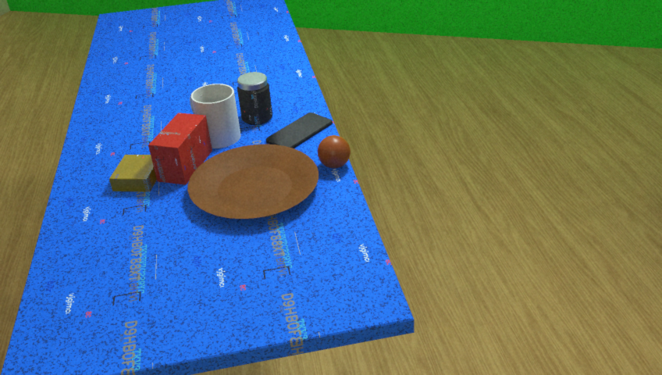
measured depth of the box at pixel x=133, y=174 (meters) = 1.2
the plate at pixel x=253, y=181 depth (meters) = 1.2
more remote of the jar at pixel x=254, y=98 and the surface at x=268, y=201 = jar at pixel x=254, y=98
the box at pixel x=133, y=174 → the jar at pixel x=254, y=98 length (meters) = 0.3
the plate at pixel x=253, y=181 / the phone at pixel x=300, y=130 distance (meters) = 0.2
the surface at x=163, y=172 z distance from camera (meters) = 1.2
camera range to the phone at pixel x=300, y=130 (meters) = 1.4
